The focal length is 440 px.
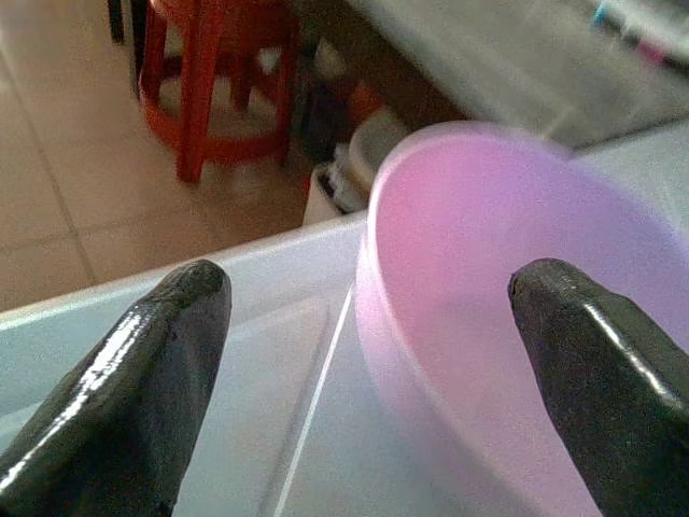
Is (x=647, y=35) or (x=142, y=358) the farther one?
(x=647, y=35)

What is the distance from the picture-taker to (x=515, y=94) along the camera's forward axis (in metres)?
0.350

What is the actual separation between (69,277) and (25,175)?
273 millimetres

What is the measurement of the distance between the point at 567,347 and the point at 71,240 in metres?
0.998

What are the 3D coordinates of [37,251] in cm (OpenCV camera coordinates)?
(-60.2, -0.4, 85.3)

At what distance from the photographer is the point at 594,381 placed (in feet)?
0.234

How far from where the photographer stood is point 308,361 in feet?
0.505

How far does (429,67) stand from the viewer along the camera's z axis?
382 millimetres

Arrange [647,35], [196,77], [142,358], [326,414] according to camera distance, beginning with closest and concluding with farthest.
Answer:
1. [142,358]
2. [326,414]
3. [647,35]
4. [196,77]

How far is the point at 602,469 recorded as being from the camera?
70mm

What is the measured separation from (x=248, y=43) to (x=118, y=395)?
3.051 ft

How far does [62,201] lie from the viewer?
3.015ft

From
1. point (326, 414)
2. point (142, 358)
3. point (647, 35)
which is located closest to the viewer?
point (142, 358)

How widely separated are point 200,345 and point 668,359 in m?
0.075

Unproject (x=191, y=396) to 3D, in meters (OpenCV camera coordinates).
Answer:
(-0.027, 0.025, 0.076)

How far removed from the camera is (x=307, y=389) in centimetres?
14.7

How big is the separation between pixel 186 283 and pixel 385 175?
8.0cm

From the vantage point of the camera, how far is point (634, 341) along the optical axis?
66mm

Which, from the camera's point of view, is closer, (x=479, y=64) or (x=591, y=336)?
(x=591, y=336)

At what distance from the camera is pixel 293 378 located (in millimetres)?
148

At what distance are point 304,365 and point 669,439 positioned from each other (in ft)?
0.368

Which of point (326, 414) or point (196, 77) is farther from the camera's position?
point (196, 77)

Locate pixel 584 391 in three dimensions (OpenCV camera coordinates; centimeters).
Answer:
(4.1, 2.4, 7.4)
